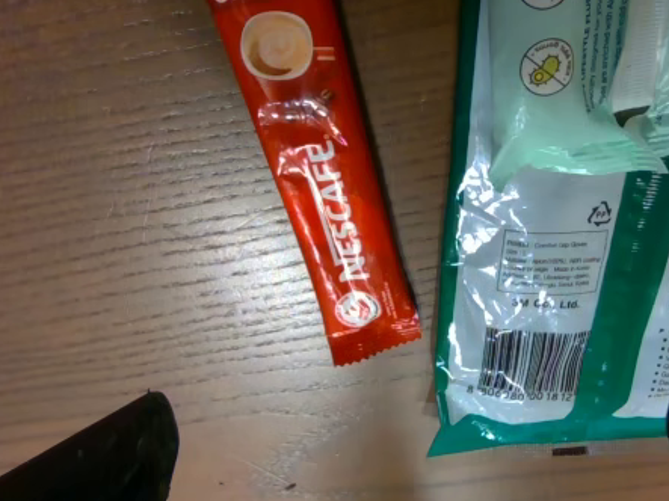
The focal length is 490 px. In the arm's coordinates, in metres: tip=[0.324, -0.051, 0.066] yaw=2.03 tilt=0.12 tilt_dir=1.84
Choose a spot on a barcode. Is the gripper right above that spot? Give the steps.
Barcode: at (536, 367)
Where the gripper would land: (384, 263)
Gap right in the image ≈ 0.054 m
Gap up in the image ≈ -0.042 m
Image right, in the arm's axes = (cos(yaw), sin(yaw)) = (cos(2.03), sin(2.03)) = (-0.443, 0.896)
Image up, in the arm's axes = (-sin(yaw), cos(yaw)) = (-0.896, -0.443)
Move = gap right × image right + gap up × image up = 0.054 × (-0.443, 0.896) + (-0.042) × (-0.896, -0.443) = (0.014, 0.067) m
Target = tip + move = (0.324, -0.051) + (0.014, 0.067) = (0.338, 0.016) m
Distance to move = √(0.014² + 0.067²) = 0.068 m
Lined up (within 0.02 m)? 0.068 ≥ 0.02, so no
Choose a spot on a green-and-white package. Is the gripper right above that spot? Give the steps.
Green-and-white package: at (565, 281)
Where the gripper would land: (384, 263)
Gap right in the image ≈ 0.059 m
Gap up in the image ≈ -0.007 m
Image right, in the arm's axes = (cos(yaw), sin(yaw)) = (cos(2.03), sin(2.03)) = (-0.443, 0.896)
Image up, in the arm's axes = (-sin(yaw), cos(yaw)) = (-0.896, -0.443)
Move = gap right × image right + gap up × image up = 0.059 × (-0.443, 0.896) + (-0.007) × (-0.896, -0.443) = (-0.020, 0.056) m
Target = tip + move = (0.324, -0.051) + (-0.020, 0.056) = (0.304, 0.005) m
Distance to move = √((-0.020)² + 0.056²) = 0.059 m
Lined up (within 0.02 m)? 0.059 ≥ 0.02, so no
